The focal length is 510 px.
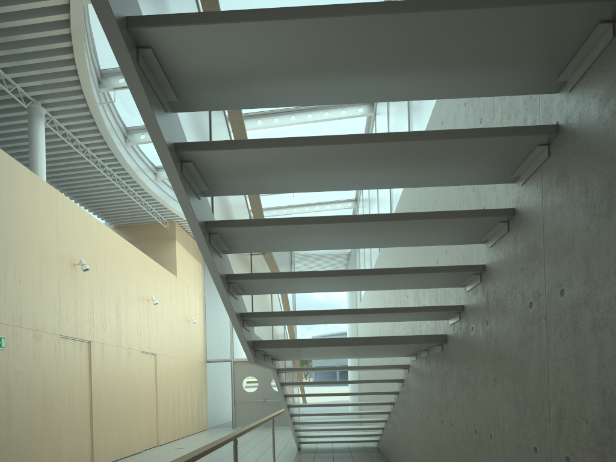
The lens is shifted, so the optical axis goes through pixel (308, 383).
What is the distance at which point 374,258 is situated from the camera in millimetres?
9905

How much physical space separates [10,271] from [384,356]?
4.57 meters

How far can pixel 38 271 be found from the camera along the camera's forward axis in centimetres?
674

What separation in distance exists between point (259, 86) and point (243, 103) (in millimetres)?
130

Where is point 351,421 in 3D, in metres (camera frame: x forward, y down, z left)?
(8.24, 0.60, -0.69)

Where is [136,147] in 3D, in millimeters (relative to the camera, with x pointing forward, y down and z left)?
(9688, -4491, 3256)

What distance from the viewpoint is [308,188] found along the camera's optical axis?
2467 mm

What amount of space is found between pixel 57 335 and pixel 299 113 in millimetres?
5635

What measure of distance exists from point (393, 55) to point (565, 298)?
108 cm

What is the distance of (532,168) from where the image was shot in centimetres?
224

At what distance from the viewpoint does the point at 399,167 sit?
7.40 feet

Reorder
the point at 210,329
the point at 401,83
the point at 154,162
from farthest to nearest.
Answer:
the point at 210,329
the point at 154,162
the point at 401,83

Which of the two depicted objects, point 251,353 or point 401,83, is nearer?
point 401,83

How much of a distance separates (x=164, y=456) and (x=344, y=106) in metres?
7.06

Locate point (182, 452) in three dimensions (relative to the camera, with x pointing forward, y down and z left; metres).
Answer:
(10.08, 1.34, 2.47)

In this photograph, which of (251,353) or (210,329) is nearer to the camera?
(251,353)

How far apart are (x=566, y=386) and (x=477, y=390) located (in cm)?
119

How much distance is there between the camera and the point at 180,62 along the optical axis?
1.74 meters

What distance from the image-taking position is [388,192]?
7.51 metres

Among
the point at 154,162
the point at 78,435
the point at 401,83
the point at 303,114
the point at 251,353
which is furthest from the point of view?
the point at 154,162

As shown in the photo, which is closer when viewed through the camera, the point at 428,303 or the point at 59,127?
the point at 428,303

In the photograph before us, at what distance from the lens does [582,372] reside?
6.11ft

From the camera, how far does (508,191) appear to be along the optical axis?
255 cm
